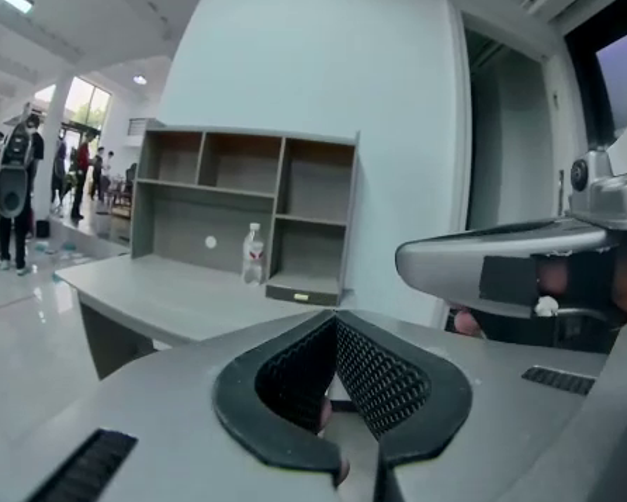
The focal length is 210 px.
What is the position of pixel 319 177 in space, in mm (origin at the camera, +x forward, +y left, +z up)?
(785, -23, 280)

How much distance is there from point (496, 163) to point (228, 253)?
2189mm

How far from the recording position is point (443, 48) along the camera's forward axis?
61.5 centimetres

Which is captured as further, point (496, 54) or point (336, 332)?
point (496, 54)

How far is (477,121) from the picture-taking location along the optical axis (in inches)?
62.83

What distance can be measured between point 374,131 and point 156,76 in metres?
3.514

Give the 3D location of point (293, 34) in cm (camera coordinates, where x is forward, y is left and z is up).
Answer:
(64.8, 11.4, 94.9)

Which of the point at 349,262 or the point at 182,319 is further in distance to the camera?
the point at 349,262

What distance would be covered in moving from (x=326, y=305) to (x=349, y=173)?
1.615 feet

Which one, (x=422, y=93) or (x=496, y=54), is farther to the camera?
(x=496, y=54)

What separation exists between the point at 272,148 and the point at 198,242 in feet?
1.640

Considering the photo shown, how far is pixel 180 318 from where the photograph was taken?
0.501 meters

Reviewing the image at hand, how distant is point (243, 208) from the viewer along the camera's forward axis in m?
0.819

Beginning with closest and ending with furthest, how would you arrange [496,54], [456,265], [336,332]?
[456,265] < [336,332] < [496,54]

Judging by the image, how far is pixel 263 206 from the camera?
81.0 cm

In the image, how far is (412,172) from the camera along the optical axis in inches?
29.91

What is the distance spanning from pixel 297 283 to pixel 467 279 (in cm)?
68.0

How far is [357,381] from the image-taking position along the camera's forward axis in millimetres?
98

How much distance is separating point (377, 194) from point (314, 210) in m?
0.257

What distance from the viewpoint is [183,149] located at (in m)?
0.783

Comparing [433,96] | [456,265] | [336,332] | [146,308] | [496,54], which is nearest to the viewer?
[456,265]

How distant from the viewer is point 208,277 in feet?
2.567

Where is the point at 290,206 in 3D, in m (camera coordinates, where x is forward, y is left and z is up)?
(0.814, 0.092, 0.173)
